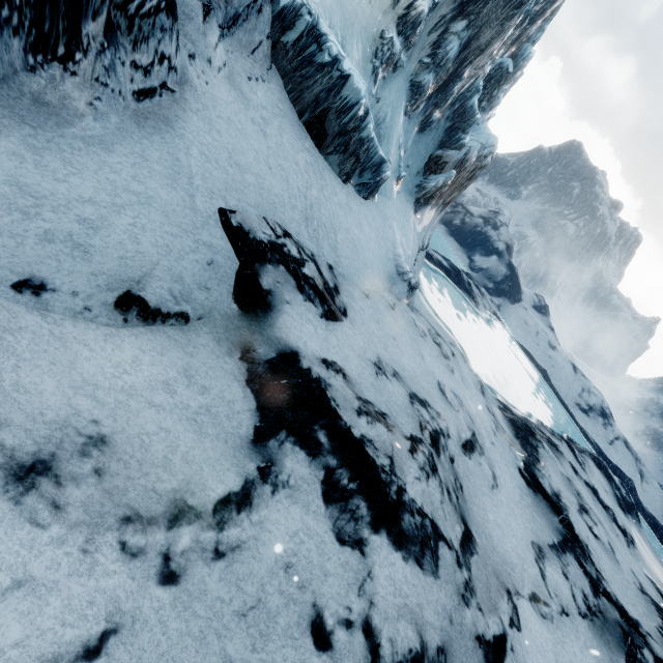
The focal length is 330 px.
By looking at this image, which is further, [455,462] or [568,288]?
[568,288]

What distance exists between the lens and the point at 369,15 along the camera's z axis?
8430 millimetres

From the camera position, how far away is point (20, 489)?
197 cm

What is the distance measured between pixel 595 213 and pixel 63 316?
9699cm

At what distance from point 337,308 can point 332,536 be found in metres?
3.61

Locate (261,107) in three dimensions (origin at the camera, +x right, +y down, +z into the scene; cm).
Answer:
(-127, -409, 604)

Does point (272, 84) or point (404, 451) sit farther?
point (272, 84)

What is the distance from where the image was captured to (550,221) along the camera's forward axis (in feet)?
245

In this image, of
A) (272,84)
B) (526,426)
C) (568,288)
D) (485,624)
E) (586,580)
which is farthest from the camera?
(568,288)

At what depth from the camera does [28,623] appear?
1710 millimetres

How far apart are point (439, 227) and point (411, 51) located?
104 ft

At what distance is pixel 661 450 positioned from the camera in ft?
161

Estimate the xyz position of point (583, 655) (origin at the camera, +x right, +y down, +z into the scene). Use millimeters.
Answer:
(4340, 5569, 5703)

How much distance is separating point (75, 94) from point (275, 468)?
13.8 ft

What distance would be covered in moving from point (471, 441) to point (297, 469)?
547 cm

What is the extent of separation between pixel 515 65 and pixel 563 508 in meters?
17.6

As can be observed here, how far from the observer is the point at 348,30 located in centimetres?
790

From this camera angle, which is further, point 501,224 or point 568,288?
point 568,288

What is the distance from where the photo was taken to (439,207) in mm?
15758

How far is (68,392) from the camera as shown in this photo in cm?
248

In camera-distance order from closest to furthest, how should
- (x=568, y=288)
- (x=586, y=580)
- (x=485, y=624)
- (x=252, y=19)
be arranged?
(x=485, y=624)
(x=252, y=19)
(x=586, y=580)
(x=568, y=288)

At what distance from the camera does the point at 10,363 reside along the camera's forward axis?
91.9 inches

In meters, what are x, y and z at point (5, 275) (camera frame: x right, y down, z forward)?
(-2.53, -0.44, 2.57)
